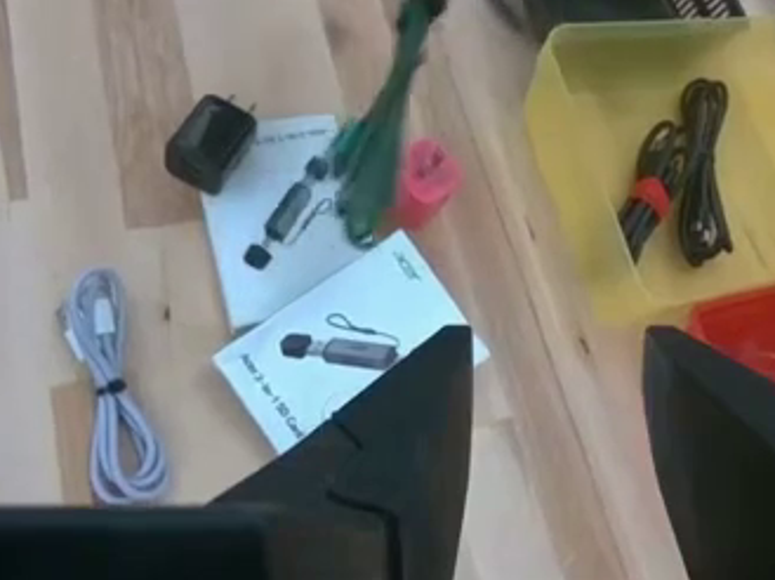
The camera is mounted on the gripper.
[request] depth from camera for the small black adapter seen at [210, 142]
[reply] It's 387 mm away.
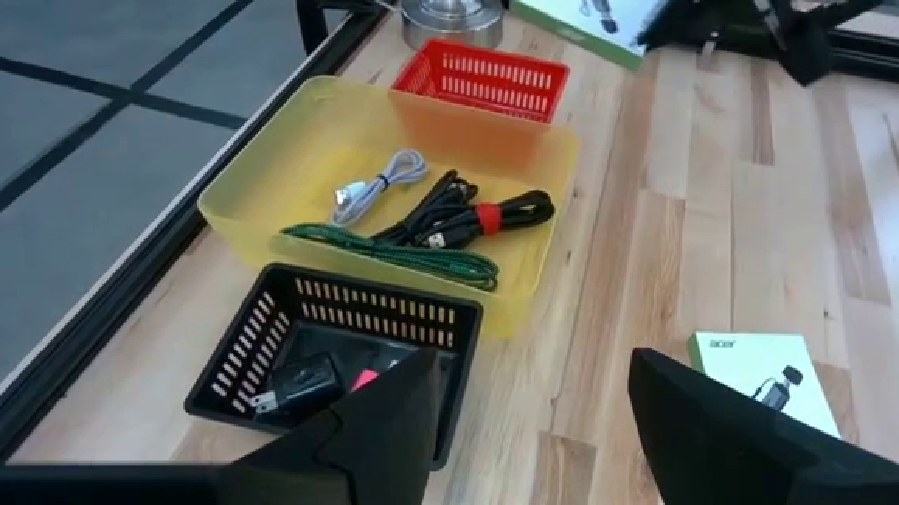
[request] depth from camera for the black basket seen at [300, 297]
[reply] It's 358 mm away.
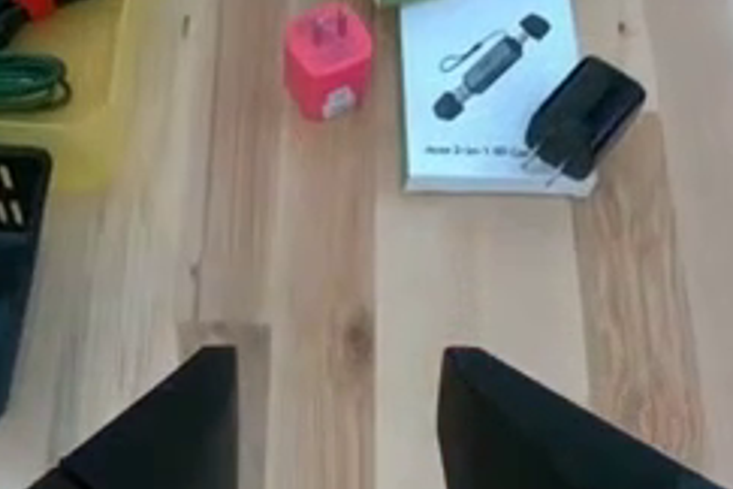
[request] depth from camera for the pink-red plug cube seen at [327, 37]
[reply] It's 434 mm away.
